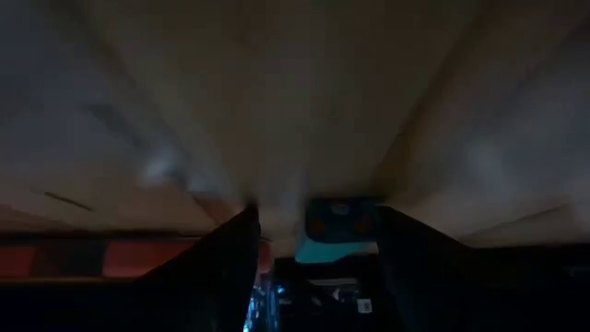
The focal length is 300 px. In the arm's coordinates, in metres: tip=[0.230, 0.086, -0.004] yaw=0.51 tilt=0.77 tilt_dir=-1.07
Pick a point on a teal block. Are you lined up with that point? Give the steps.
Teal block: pixel (340, 226)
Spot straight below the gripper: (324, 220)
Offset right in the image ≈ 0.004 m
Offset up in the image ≈ 0.014 m, ignoring height (the point only appears below the landing spot because of the viewpoint)
Image right, in the arm's axes = (cos(yaw), sin(yaw)) = (cos(0.51), sin(0.51)) = (0.873, 0.488)
Image up, in the arm's axes = (-sin(yaw), cos(yaw)) = (-0.488, 0.873)
Move = offset right × image right + offset up × image up = 0.004 × (0.873, 0.488) + 0.014 × (-0.488, 0.873) = (-0.003, 0.014) m
New position = tip + move = (0.230, 0.086) + (-0.003, 0.014) = (0.227, 0.100) m
Distance to move = √((-0.003)² + 0.014²) = 0.014 m
Lined up (within 0.02 m)? 0.014 < 0.02, so yes
